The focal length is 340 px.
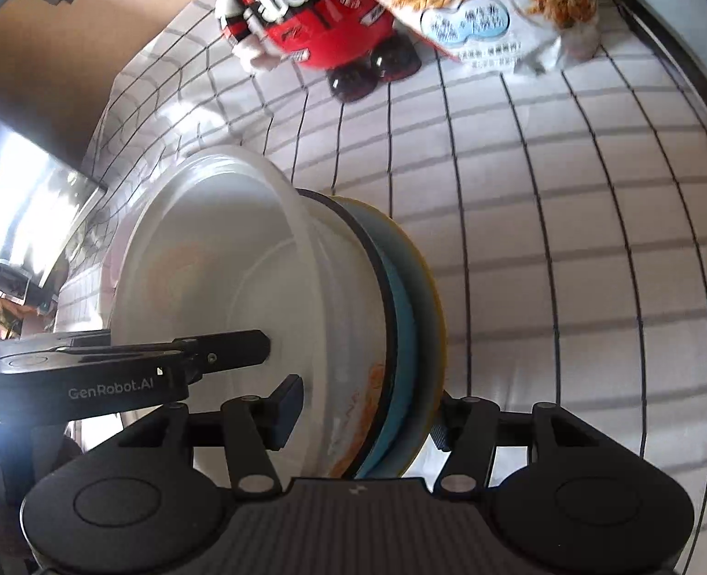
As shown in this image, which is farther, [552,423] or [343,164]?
[343,164]

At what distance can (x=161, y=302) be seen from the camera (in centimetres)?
14.8

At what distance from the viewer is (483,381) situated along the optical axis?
0.543ft

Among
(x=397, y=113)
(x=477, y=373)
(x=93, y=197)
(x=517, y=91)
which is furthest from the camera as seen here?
(x=93, y=197)

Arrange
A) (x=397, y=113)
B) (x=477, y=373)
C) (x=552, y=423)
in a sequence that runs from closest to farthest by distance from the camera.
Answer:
(x=552, y=423), (x=477, y=373), (x=397, y=113)

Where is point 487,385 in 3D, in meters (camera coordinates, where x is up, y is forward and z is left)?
(-0.051, 0.164, -0.070)

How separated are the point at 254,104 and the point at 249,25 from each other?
12.9 cm

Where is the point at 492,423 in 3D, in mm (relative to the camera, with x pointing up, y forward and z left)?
(-34, 75, -35)

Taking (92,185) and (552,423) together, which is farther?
(92,185)

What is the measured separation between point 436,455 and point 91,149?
0.601 m

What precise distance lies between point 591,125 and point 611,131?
0.048 ft

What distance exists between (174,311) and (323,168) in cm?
17.5

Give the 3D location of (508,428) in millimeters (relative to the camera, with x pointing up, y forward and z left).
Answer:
(-37, 78, -41)

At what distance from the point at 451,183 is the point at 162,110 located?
373 mm

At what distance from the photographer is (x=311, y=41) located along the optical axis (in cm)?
20.2

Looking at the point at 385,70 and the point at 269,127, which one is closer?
the point at 385,70

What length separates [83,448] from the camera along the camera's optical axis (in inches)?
18.12

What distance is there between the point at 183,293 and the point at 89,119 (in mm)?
493

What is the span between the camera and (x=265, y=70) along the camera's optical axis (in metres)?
0.234

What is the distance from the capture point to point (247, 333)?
0.147m

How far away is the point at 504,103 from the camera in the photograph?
19.9 centimetres

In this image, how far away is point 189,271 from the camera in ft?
0.484

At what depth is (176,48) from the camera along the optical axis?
29.4cm
